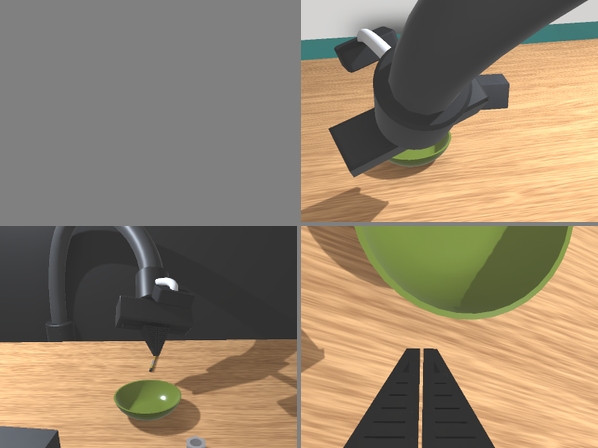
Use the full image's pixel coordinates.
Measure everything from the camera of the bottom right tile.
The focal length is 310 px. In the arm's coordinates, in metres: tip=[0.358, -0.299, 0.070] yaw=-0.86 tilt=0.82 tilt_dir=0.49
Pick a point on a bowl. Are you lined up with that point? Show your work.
Bowl: at (463, 232)
Going straight down, the gripper lands at: (392, 325)
Gap right in the picture ≈ 0.039 m
Gap up in the picture ≈ 0.053 m
Picture right, in the arm's axes = (cos(yaw), sin(yaw)) = (cos(-0.86), sin(-0.86)) = (0.652, -0.758)
Picture up, in the arm's axes = (-sin(yaw), cos(yaw)) = (0.758, 0.652)
Move = gap right × picture right + gap up × picture up = 0.039 × (0.652, -0.758) + 0.053 × (0.758, 0.652) = (0.066, 0.005) m
New position = tip + move = (0.358, -0.299) + (0.066, 0.005) = (0.424, -0.294) m
Distance to move = √(0.066² + 0.005²) = 0.066 m
Lined up (within 0.02 m)? 0.066 ≥ 0.02, so no
